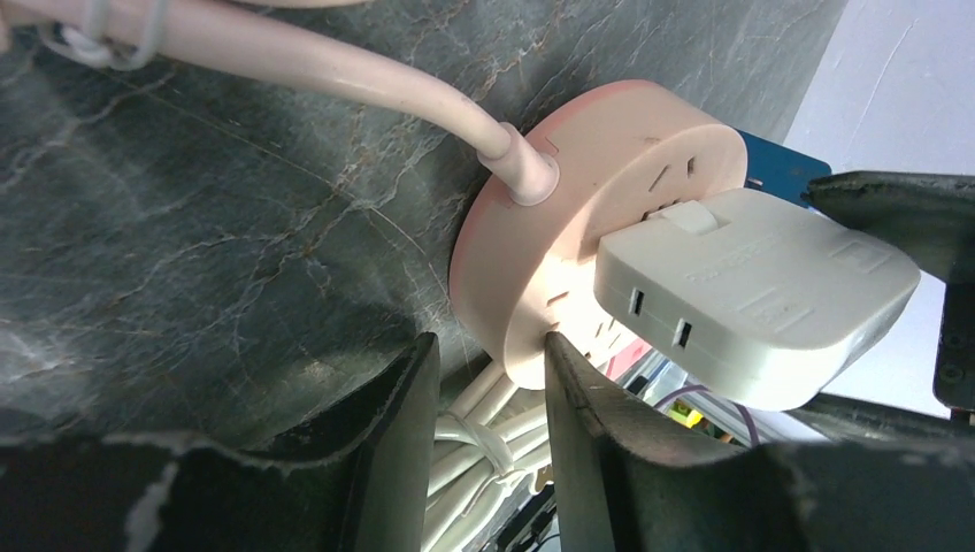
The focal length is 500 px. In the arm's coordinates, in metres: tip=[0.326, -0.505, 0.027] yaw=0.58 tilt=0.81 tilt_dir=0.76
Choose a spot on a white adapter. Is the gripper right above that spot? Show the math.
White adapter: pixel (760, 292)
Spot straight below the gripper: (489, 339)
Offset right in the image ~ 0.027 m
Offset up in the image ~ 0.038 m
Image right, in the arm's axes = (cos(yaw), sin(yaw)) = (cos(0.58), sin(0.58)) = (0.836, 0.548)
Image up, in the arm's axes = (-sin(yaw), cos(yaw)) = (-0.548, 0.836)
Move = offset right * image right + offset up * image up = 0.027 * (0.836, 0.548) + 0.038 * (-0.548, 0.836) = (0.002, 0.047) m
Target = tip + move = (0.326, -0.505) + (0.002, 0.047) = (0.328, -0.458) m
Distance to move = sqrt(0.002**2 + 0.047**2) = 0.047 m
Lined up (within 0.02 m)? 0.047 >= 0.02, so no
